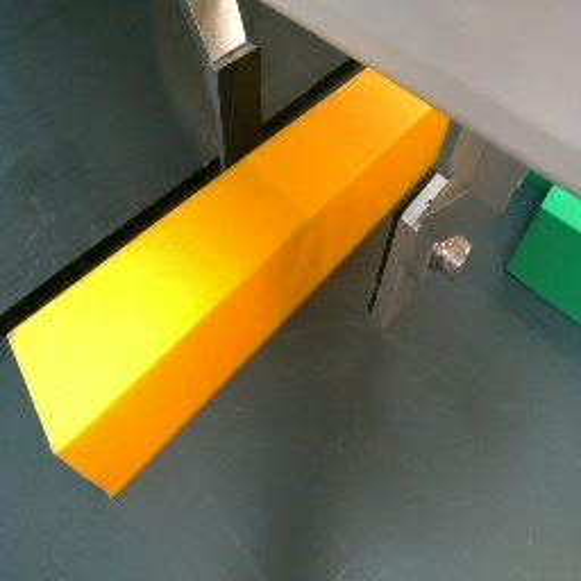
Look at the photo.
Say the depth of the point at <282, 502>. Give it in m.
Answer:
0.118 m.
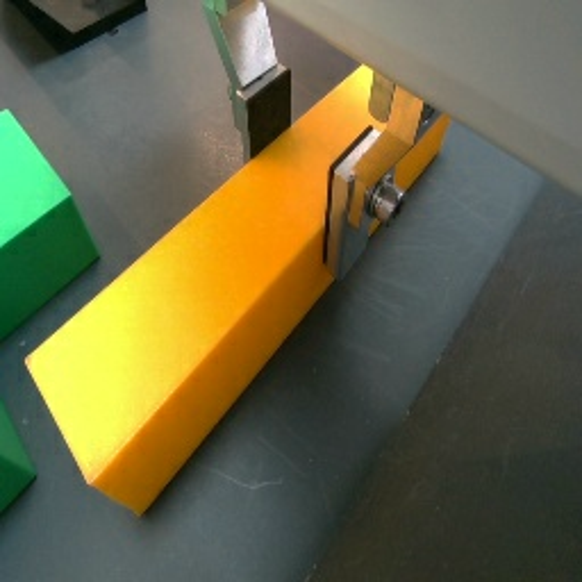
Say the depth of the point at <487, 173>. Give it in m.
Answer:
0.192 m.
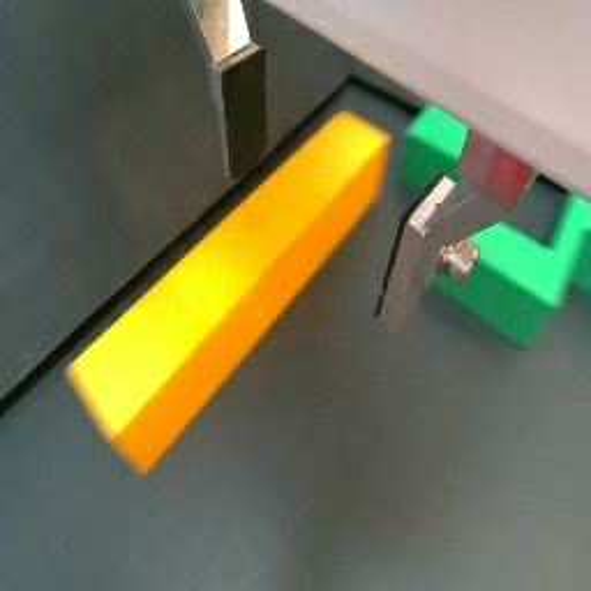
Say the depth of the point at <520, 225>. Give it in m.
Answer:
0.241 m.
